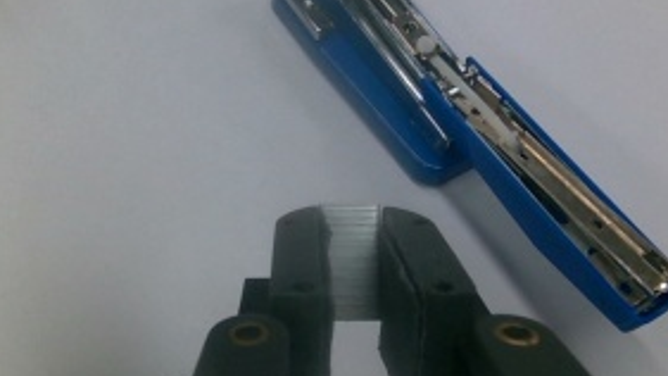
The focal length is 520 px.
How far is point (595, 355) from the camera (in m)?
0.183
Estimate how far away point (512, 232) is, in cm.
20.5
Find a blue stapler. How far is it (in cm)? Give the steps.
Pixel: (450, 122)
Edge pixels: (429, 182), (515, 100)
Apparent span = sqrt((515 - 429)^2 + (182 - 100)^2) = 119 px
Physical span: about 4.4 cm
Distance from the camera = focal length * physical span / apparent span = 520 * 4.4 / 119 = 19.2 cm
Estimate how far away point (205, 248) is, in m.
0.200
